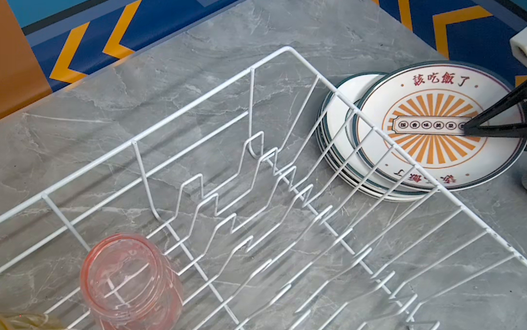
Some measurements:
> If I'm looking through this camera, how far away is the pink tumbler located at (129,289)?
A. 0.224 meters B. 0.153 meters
A
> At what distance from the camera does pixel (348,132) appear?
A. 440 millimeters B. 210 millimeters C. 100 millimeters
A
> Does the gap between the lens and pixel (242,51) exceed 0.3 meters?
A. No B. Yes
B
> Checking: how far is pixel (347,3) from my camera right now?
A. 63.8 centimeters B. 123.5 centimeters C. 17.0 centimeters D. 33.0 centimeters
A
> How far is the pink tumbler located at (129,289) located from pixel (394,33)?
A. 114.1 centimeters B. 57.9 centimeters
B
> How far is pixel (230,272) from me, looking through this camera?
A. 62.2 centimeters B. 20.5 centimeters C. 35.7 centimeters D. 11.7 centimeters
C
